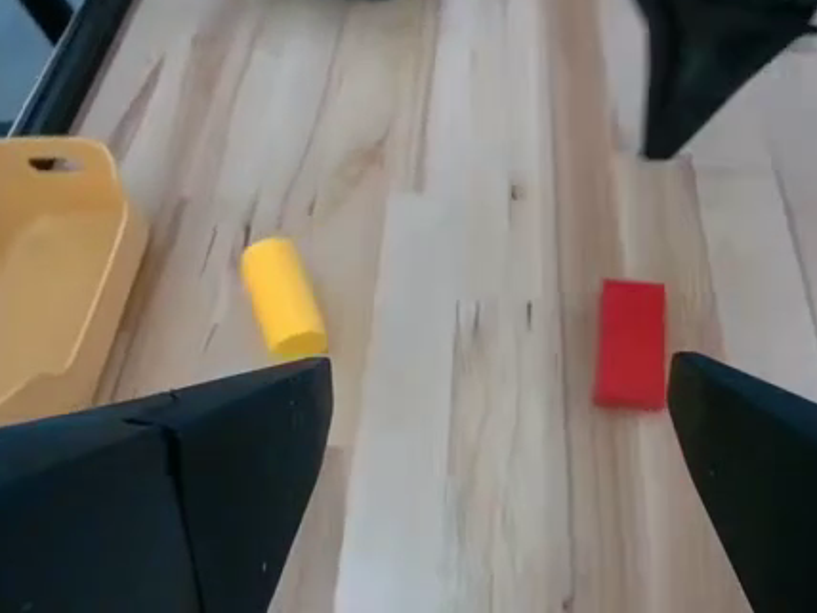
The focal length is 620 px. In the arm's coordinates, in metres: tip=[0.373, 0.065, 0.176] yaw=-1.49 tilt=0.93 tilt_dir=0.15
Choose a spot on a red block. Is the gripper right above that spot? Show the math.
Red block: at (630, 342)
Where the gripper would land: (509, 554)
Offset right in the picture ≈ 0.061 m
Offset up in the picture ≈ 0.086 m
Picture right, in the arm's axes = (cos(yaw), sin(yaw)) = (cos(-1.49), sin(-1.49)) = (0.081, -0.997)
Picture up, in the arm's axes = (-sin(yaw), cos(yaw)) = (0.997, 0.081)
Move = offset right × picture right + offset up × picture up = 0.061 × (0.081, -0.997) + 0.086 × (0.997, 0.081) = (0.091, -0.054) m
New position = tip + move = (0.373, 0.065) + (0.091, -0.054) = (0.464, 0.011) m
Distance to move = √(0.091² + (-0.054)²) = 0.106 m
Lined up (within 0.02 m)? 0.106 ≥ 0.02, so no
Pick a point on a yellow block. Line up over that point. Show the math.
Yellow block: at (283, 295)
Where the gripper would land: (509, 554)
Offset right in the picture ≈ -0.105 m
Offset up in the picture ≈ 0.118 m
Picture right, in the arm's axes = (cos(yaw), sin(yaw)) = (cos(-1.49), sin(-1.49)) = (0.081, -0.997)
Picture up, in the arm's axes = (-sin(yaw), cos(yaw)) = (0.997, 0.081)
Move = offset right × picture right + offset up × picture up = -0.105 × (0.081, -0.997) + 0.118 × (0.997, 0.081) = (0.109, 0.114) m
New position = tip + move = (0.373, 0.065) + (0.109, 0.114) = (0.482, 0.179) m
Distance to move = √(0.109² + 0.114²) = 0.158 m
Lined up before moving (within 0.02 m)? 0.158 ≥ 0.02, so no
